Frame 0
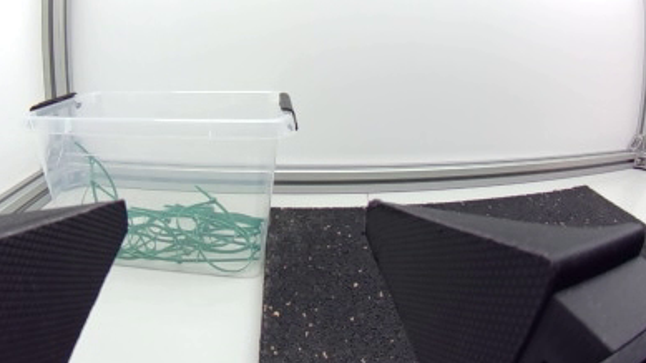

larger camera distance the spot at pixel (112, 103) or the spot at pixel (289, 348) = spot at pixel (112, 103)
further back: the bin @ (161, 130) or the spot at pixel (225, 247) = spot at pixel (225, 247)
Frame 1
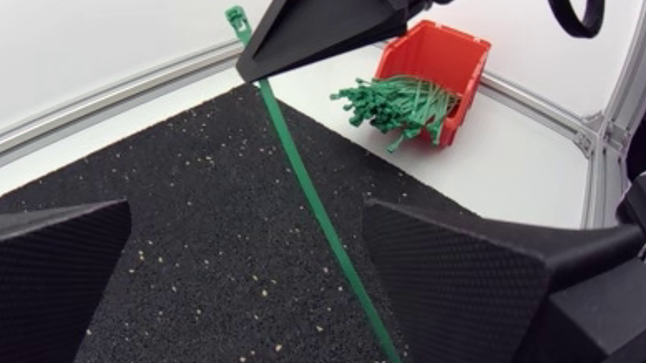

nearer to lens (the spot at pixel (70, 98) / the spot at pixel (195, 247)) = spot at pixel (195, 247)
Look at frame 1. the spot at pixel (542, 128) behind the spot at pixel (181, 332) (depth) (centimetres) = 35.9
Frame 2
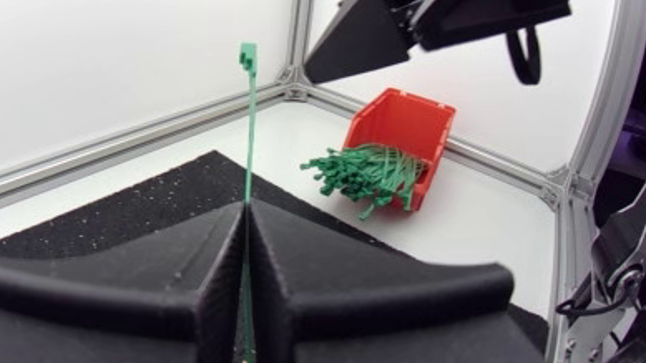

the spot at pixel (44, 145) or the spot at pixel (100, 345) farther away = spot at pixel (44, 145)
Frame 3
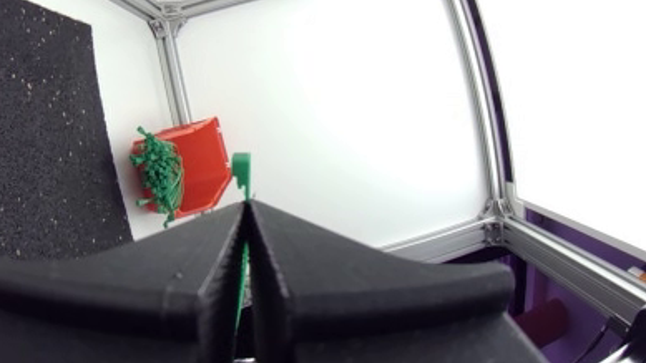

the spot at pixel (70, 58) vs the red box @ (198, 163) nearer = spot at pixel (70, 58)
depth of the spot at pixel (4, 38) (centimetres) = 27.0
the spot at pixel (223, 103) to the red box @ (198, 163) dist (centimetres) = 18.4
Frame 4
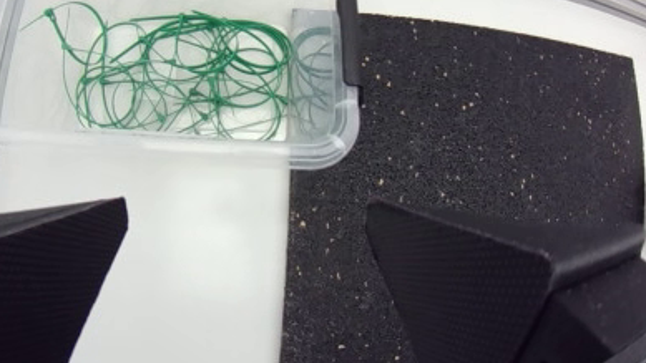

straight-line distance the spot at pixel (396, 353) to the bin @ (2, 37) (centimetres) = 59.1
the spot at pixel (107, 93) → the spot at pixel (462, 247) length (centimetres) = 39.2
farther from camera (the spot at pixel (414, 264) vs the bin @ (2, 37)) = bin @ (2, 37)
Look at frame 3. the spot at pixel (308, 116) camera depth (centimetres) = 90.0
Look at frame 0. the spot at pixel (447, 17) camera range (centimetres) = 59.6
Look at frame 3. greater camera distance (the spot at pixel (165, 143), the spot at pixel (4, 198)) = spot at pixel (165, 143)
